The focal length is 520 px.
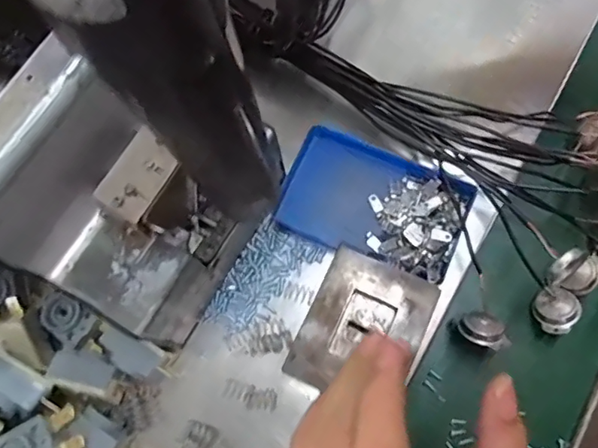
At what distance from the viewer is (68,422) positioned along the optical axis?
0.902 ft

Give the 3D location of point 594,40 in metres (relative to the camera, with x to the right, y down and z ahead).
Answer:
(0.237, -0.147, 0.406)

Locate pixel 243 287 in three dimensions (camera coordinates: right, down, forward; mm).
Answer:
(-34, 39, 322)

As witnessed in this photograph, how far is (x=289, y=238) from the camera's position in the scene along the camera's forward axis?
0.331m

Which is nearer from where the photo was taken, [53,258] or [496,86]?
[53,258]

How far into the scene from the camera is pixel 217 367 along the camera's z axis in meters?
0.312

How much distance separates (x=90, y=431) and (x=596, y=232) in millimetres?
324

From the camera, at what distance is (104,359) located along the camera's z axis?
295 mm

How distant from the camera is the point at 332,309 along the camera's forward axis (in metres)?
0.292

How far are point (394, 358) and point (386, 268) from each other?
0.344 ft

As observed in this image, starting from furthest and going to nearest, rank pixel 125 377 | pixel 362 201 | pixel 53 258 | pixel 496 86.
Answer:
pixel 496 86 > pixel 362 201 > pixel 125 377 > pixel 53 258

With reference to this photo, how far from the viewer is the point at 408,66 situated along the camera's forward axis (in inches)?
15.95

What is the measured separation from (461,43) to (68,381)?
34.6 centimetres

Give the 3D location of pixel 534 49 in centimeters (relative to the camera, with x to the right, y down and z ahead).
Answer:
(17.0, -12.6, 36.7)

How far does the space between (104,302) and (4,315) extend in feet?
0.299

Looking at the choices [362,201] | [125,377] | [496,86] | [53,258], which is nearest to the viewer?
[53,258]

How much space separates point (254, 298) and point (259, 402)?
2.38 inches

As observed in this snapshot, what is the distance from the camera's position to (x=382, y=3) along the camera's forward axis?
0.386 metres

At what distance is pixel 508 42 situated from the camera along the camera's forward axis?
37.2 cm

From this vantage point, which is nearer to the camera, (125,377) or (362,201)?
(125,377)

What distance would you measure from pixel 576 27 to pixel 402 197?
0.171m

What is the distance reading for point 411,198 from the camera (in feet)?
1.065
